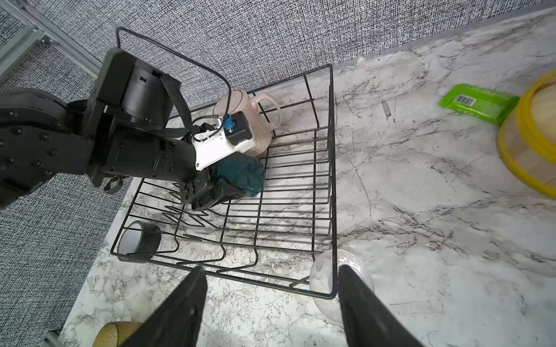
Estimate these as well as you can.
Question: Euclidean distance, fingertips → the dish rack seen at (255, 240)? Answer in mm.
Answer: 280 millimeters

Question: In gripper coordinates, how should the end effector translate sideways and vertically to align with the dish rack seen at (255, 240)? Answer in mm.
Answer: left by 31 millimeters / down by 187 millimeters

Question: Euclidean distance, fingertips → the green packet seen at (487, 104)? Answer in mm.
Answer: 421 millimeters

